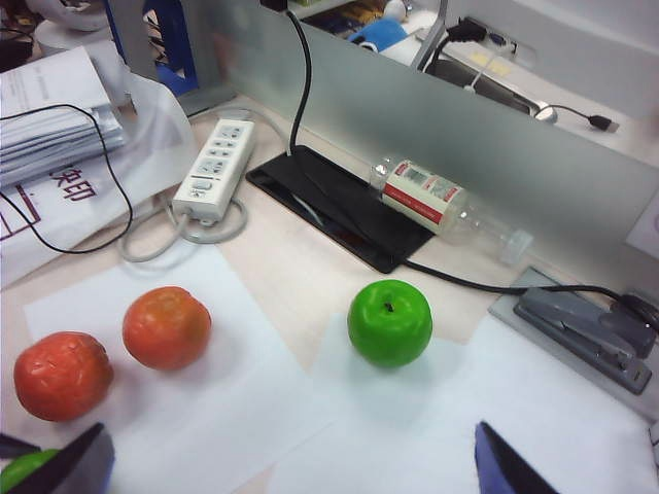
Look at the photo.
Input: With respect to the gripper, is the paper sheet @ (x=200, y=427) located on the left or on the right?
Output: left
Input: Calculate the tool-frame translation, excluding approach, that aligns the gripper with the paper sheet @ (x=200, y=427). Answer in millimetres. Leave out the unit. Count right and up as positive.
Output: (-117, -279)
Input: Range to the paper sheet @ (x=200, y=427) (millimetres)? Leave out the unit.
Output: 423
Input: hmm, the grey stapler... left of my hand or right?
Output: right
